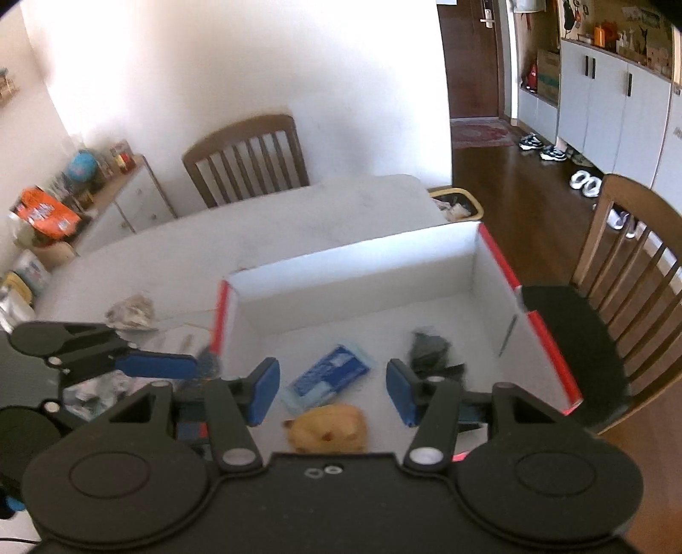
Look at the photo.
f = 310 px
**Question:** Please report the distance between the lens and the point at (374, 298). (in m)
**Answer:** 0.357 meters

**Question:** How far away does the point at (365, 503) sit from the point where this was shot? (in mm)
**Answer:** 42 millimeters

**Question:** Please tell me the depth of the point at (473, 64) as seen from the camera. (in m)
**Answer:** 2.012 meters

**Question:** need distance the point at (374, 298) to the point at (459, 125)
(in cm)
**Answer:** 267.0 centimeters

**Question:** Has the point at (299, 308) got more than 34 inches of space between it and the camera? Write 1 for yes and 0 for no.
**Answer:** 0

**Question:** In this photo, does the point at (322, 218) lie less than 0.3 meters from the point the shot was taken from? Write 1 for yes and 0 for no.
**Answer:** 0

